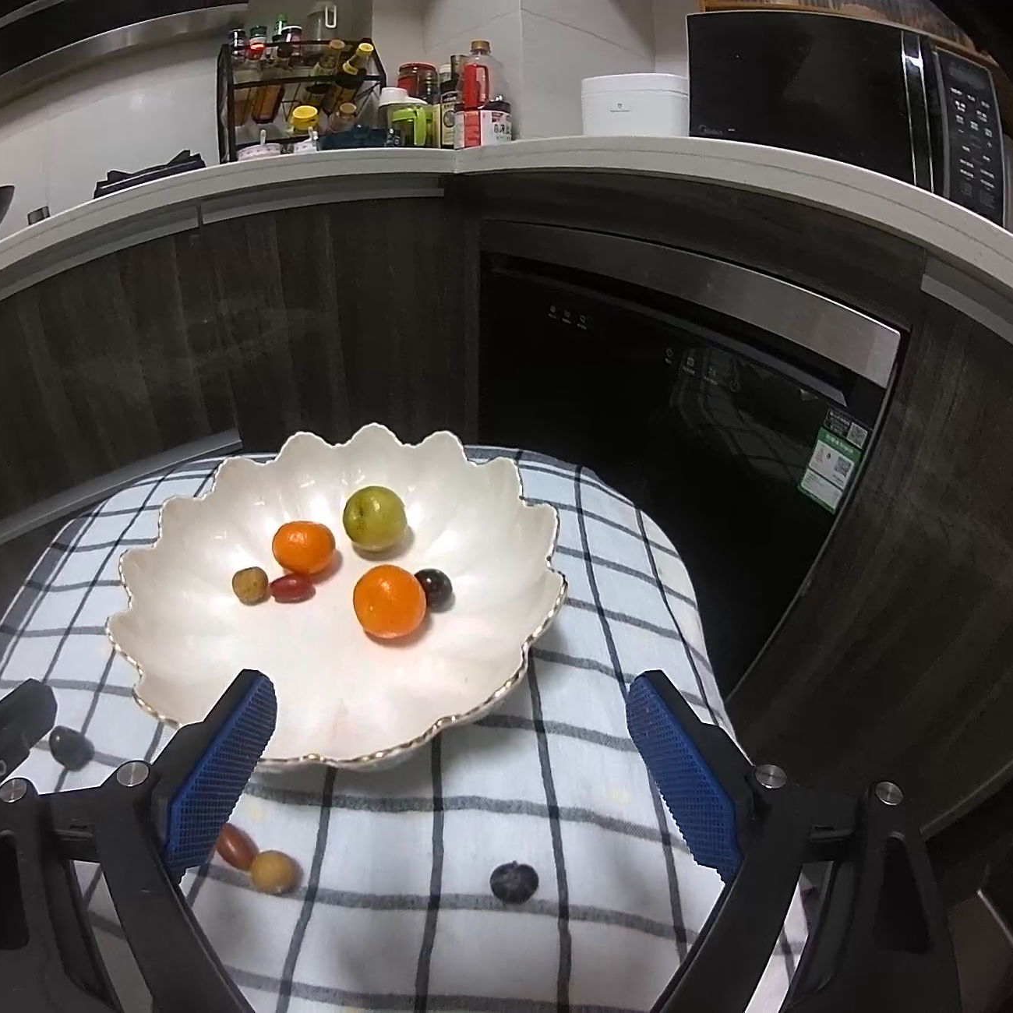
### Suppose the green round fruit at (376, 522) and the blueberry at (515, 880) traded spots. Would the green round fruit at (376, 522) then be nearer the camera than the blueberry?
yes

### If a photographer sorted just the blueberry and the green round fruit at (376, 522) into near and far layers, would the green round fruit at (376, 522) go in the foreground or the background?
the background

